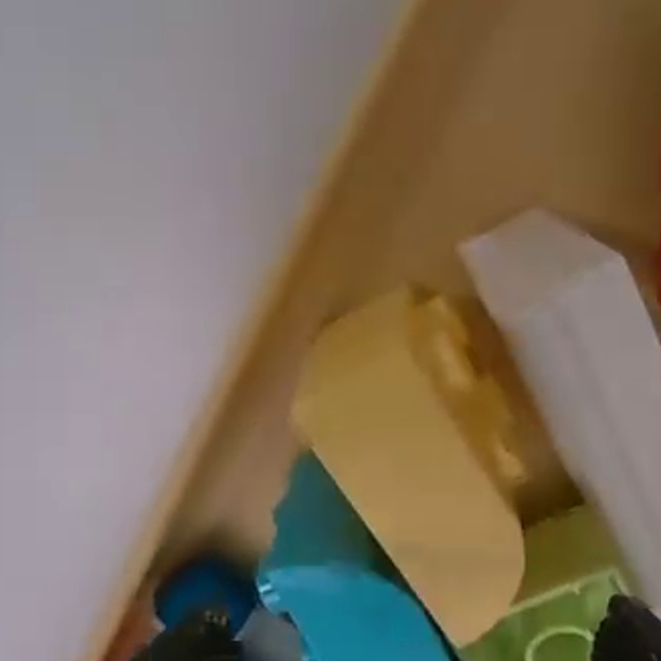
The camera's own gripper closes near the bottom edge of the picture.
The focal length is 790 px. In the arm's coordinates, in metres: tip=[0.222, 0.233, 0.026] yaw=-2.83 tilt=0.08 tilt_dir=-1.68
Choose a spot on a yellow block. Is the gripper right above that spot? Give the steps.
Yellow block: at (397, 467)
Spot straight below the gripper: (408, 543)
Gap right in the image ≈ -0.001 m
Gap up in the image ≈ 0.012 m
Image right, in the arm's axes = (cos(yaw), sin(yaw)) = (cos(-2.83), sin(-2.83)) = (-0.952, -0.307)
Image up, in the arm's axes = (-sin(yaw), cos(yaw)) = (0.307, -0.952)
Move = gap right · image right + gap up · image up = -0.001 · (-0.952, -0.307) + 0.012 · (0.307, -0.952) = (0.005, -0.011) m
New position = tip + move = (0.222, 0.233) + (0.005, -0.011) = (0.227, 0.222) m
Length of the move = √(0.005² + (-0.011)²) = 0.012 m
Lined up (within 0.02 m)? 0.012 < 0.02, so yes
